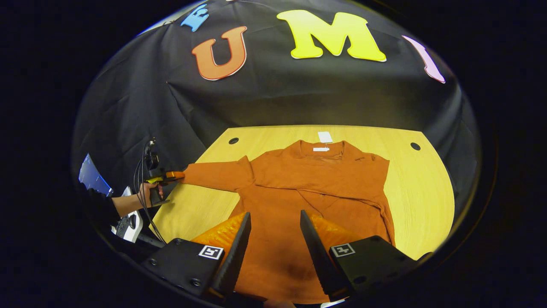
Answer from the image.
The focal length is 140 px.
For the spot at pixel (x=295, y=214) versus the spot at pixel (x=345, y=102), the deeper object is the spot at pixel (x=345, y=102).
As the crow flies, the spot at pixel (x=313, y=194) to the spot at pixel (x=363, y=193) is 0.14 m.
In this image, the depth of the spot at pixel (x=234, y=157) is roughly 0.57 m.
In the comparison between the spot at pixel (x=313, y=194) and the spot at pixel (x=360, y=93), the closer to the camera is the spot at pixel (x=313, y=194).
